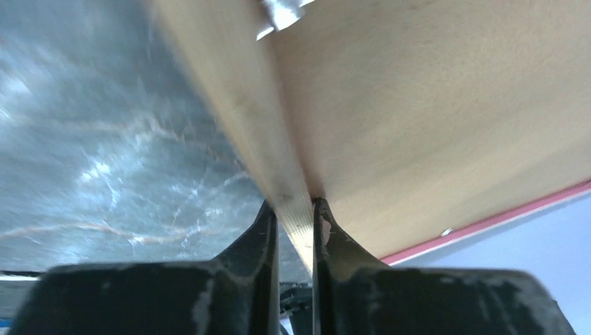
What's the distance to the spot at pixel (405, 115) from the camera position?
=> Somewhere near 12.6 centimeters.
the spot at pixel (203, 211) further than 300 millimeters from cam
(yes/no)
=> No
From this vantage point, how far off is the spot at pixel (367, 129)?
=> Looks like 12.5 centimeters.
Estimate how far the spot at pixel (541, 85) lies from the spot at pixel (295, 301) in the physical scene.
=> I'd say 36.3 centimeters.
